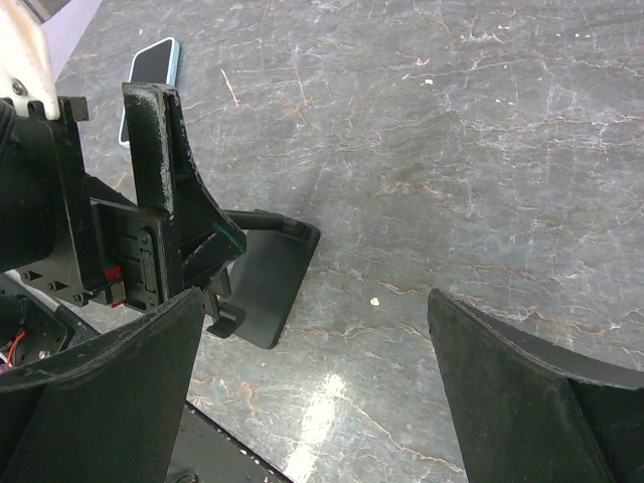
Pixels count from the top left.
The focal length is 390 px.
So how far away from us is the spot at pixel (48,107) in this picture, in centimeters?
Around 14.7 centimeters.
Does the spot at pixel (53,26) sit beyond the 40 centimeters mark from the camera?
yes
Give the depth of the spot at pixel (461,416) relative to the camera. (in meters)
0.115 meters from the camera.
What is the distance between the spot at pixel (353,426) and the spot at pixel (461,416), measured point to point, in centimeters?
That's roughly 19.6 centimeters.
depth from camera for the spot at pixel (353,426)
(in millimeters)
I'd say 290 millimeters.
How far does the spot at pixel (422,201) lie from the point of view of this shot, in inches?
About 12.7 inches.
